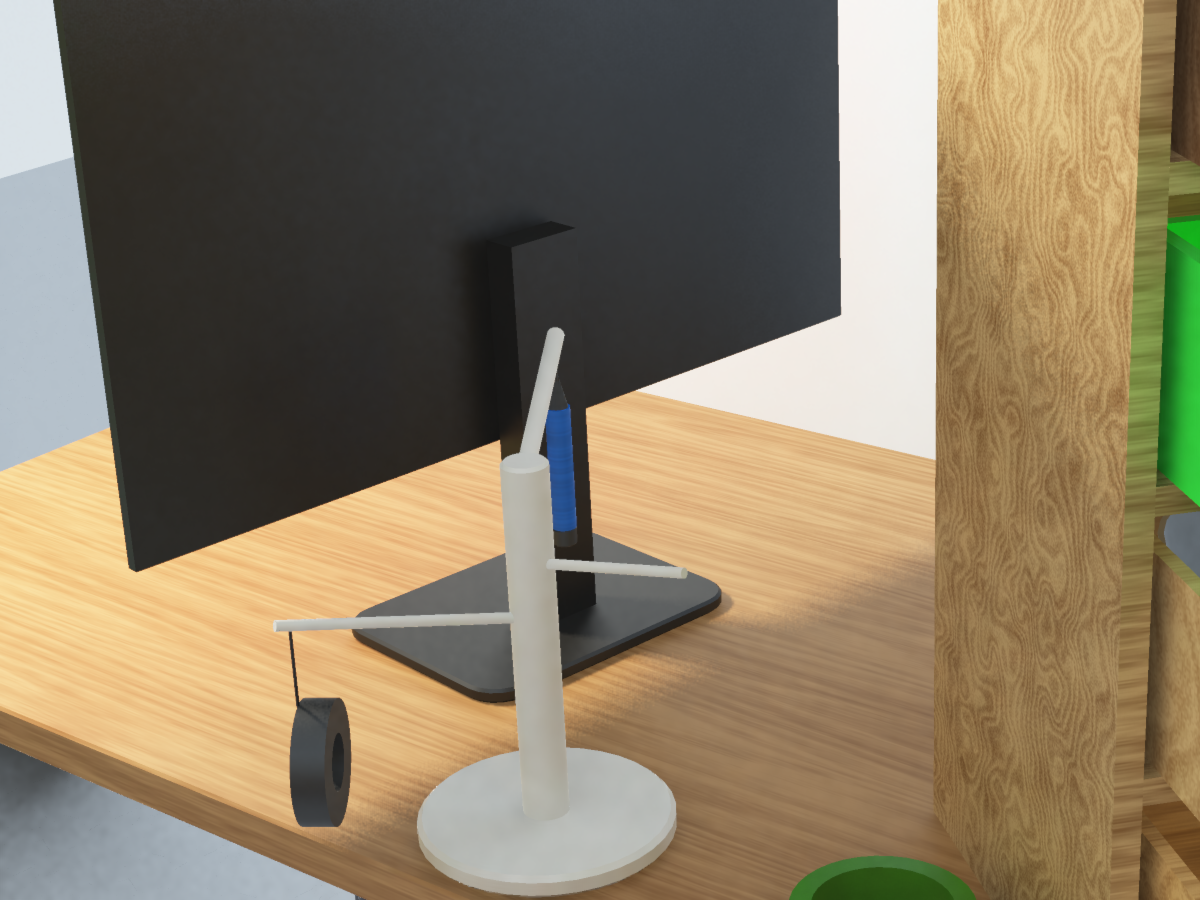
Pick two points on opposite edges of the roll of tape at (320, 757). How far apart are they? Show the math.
True size ≈ 6.9 cm
Opposite edges: (320, 697), (320, 826)
Apparent size = 826 - 697 = 129 px
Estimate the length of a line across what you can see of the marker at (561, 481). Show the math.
True size ≈ 10.8 cm
Opposite edges: (555, 377), (565, 546)
Apparent size = √((565 - 555)² + (546 - 377)²) = 169 px
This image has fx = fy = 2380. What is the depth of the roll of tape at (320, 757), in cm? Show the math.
Distance from the camera = focal length · true size / apparent size = 2380 · 6.9 / 129 = 127.3 cm
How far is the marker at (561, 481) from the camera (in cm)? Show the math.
Distance from the camera = focal length · true size / apparent size = 2380 · 10.8 / 169 = 152.1 cm
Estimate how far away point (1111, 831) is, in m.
1.10
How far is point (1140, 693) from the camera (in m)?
1.07
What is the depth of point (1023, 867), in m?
1.23
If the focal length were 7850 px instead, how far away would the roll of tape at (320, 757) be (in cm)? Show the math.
Distance from the camera = focal length · true size / apparent size = 7850 · 6.9 / 129 = 419.9 cm
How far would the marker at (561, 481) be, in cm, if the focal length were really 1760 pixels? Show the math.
Distance from the camera = focal length · true size / apparent size = 1760 · 10.8 / 169 = 112.5 cm
